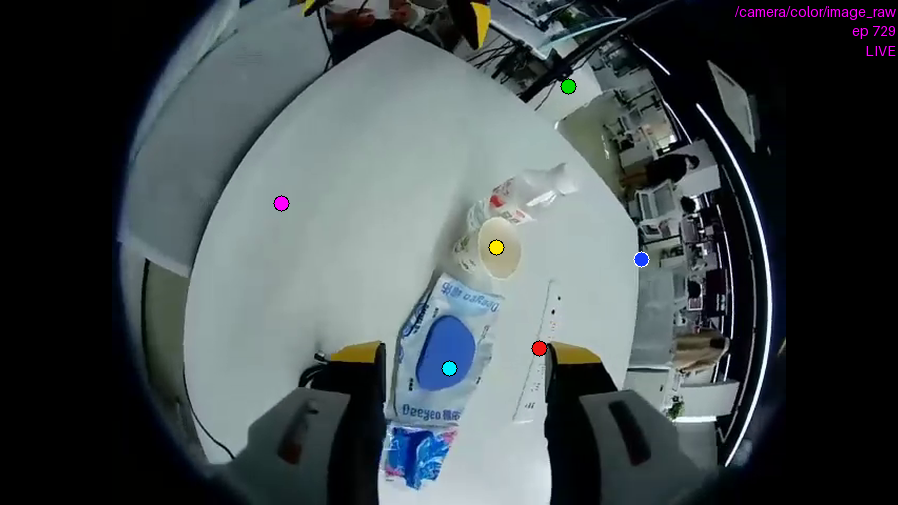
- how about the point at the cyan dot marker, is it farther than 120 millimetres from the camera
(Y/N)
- Y
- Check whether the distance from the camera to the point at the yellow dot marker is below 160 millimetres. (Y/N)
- N
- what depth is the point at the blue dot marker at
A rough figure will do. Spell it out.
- Two thousand seven hundred thirty-eight millimetres
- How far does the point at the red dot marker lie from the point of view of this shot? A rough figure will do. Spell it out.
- Three hundred sixty-six millimetres
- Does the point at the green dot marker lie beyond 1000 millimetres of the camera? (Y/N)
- Y
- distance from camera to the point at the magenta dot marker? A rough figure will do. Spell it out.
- Two hundred eleven millimetres
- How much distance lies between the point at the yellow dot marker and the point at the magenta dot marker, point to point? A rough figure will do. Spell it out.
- Two hundred eighty-four millimetres
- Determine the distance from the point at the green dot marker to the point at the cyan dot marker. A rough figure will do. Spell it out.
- Two thousand thirty-one millimetres
